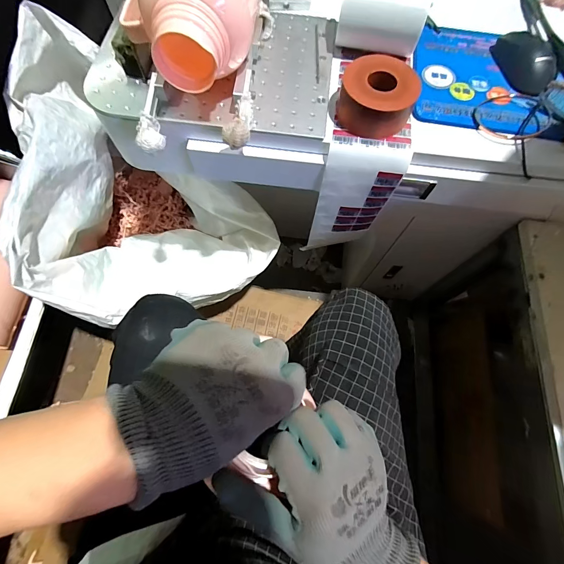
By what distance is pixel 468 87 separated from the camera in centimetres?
45.4

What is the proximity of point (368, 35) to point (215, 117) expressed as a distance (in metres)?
0.248

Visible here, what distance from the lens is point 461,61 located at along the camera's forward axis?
478 mm

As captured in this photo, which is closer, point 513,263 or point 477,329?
point 513,263

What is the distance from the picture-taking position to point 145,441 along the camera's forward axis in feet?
0.567

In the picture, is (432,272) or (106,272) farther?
(432,272)

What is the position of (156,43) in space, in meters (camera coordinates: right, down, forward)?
(-0.130, -0.249, 0.326)

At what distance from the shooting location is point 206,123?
16.41 inches

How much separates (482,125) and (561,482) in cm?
48.4

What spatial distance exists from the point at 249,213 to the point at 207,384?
1.898 ft

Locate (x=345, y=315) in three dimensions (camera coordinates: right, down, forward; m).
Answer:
(0.085, 0.045, 0.419)

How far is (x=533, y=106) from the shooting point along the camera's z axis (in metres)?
0.441

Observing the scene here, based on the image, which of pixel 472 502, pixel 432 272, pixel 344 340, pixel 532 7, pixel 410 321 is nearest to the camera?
pixel 344 340

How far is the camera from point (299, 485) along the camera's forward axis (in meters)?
0.218

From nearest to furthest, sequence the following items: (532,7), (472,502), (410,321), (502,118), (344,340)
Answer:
(344,340)
(502,118)
(532,7)
(472,502)
(410,321)

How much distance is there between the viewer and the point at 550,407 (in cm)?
43.3

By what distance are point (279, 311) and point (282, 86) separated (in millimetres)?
588

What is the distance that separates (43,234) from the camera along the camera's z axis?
605mm

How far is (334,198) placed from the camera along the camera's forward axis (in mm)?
486

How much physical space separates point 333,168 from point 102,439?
1.309 ft

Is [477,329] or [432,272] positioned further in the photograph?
[432,272]

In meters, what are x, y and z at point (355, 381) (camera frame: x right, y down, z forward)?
(0.089, 0.121, 0.379)

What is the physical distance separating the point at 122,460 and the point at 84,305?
18.32 inches
